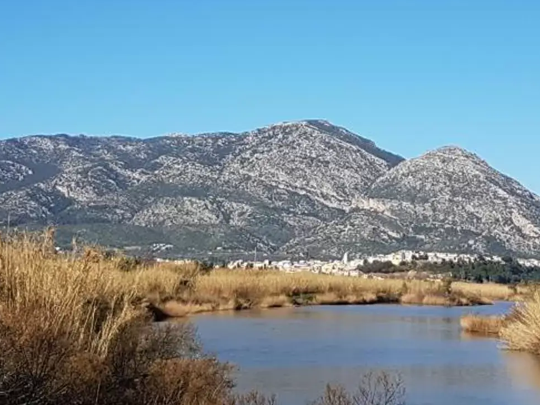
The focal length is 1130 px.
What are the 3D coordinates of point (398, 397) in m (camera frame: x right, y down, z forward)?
(2.61, 3.95, 23.07)

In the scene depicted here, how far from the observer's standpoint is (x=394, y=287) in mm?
74136

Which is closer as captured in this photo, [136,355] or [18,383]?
[18,383]

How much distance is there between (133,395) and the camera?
15412 millimetres

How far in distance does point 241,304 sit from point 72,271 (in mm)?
42956

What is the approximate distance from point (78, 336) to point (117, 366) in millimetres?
943

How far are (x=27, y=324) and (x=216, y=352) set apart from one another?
17.3 metres

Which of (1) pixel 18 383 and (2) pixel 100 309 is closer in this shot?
(1) pixel 18 383

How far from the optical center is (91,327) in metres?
16.6

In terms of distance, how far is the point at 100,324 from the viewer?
17416mm

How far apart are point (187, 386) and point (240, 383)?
1004cm

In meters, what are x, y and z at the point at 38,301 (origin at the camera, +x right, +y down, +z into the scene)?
(-3.25, 1.38, 15.97)

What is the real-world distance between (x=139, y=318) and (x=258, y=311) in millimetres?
38752

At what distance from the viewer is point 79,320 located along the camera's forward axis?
53.3 feet

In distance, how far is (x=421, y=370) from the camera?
101 ft

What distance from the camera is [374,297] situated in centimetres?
7193

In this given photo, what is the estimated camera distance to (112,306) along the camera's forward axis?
58.0 feet

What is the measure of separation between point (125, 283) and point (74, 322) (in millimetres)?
4205

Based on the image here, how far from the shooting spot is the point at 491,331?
1792 inches

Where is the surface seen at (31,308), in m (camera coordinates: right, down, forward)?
(-3.31, 1.46, 15.81)
